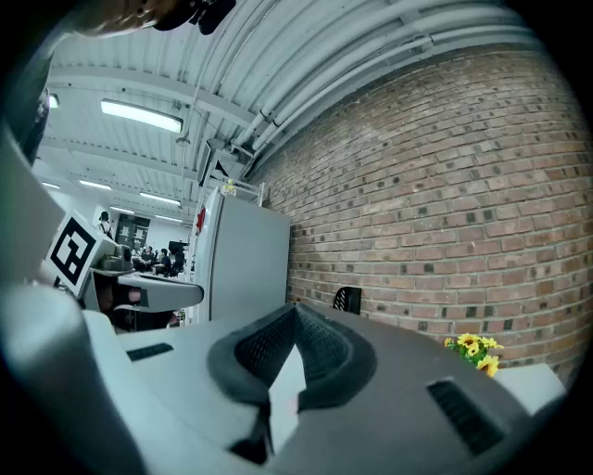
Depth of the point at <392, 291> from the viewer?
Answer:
51.2 cm
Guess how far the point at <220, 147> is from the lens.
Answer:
168.7 cm
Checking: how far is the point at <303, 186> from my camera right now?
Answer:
108.5 cm
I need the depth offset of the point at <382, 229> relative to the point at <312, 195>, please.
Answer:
-39.2 cm
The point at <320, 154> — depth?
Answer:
99.9 cm
